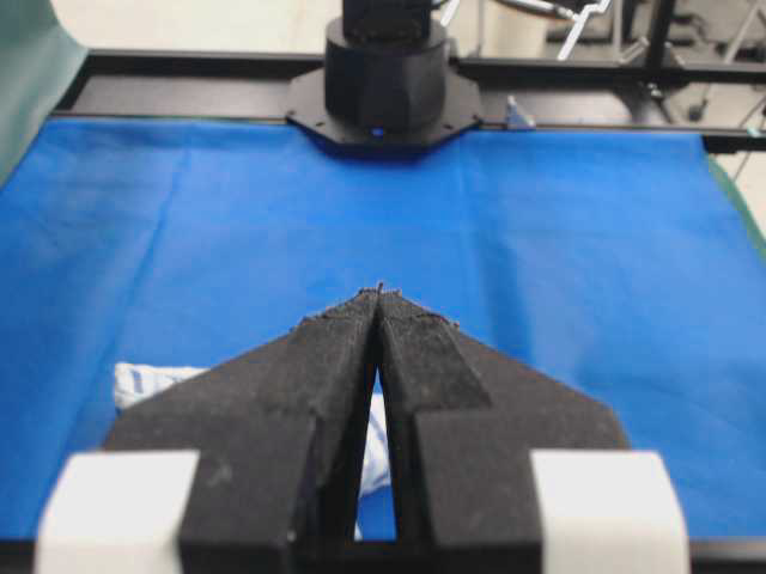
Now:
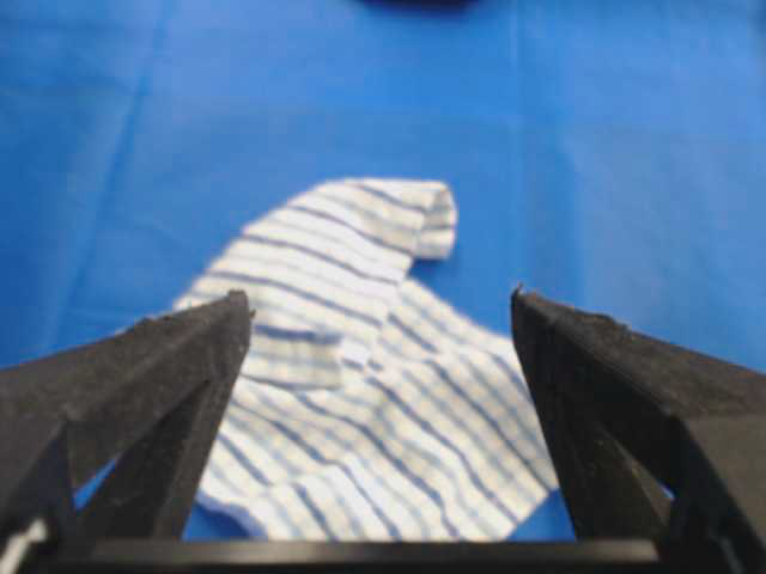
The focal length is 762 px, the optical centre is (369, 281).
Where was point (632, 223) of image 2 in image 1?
[569, 291]
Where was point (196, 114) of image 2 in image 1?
[206, 234]
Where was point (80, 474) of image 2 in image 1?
on the gripper
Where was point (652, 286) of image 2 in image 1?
[591, 332]
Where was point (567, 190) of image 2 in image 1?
[514, 273]
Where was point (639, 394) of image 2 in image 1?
on the gripper
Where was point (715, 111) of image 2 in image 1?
[630, 218]
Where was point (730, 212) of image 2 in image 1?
[651, 281]
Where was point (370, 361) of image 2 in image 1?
hidden
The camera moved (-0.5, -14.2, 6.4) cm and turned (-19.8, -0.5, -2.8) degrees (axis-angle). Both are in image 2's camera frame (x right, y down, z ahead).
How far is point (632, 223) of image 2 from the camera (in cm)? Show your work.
Match in image 1: (569, 291)
Lens distortion: small
Corrected for the turn = (569, 291) rotated by (19.8, 0.5, 2.8) degrees = (593, 29)
Disparity in y = 29 − 223 = -194 px
Pixels from centre = 29 − 281 = -252 px
Depth = (focal length × move down − pixels from centre × move ahead) / disparity = (762 × (-14.2) − (-252) × 6.4) / (-194) = (-10820.4 − (-1612.8)) / (-194) = -9207.6 / (-194) = 47.5 cm
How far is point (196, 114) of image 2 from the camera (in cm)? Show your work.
Match in image 1: (206, 234)
Lens distortion: small
Corrected for the turn = (206, 234) rotated by (19.8, 0.5, 2.8) degrees = (208, -56)
Disparity in y = -56 − 114 = -170 px
Pixels from centre = -56 − 281 = -337 px
Depth = (focal length × move down − pixels from centre × move ahead) / disparity = (762 × (-14.2) − (-337) × 6.4) / (-170) = (-10820.4 − (-2156.8)) / (-170) = -8663.6 / (-170) = 51.0 cm
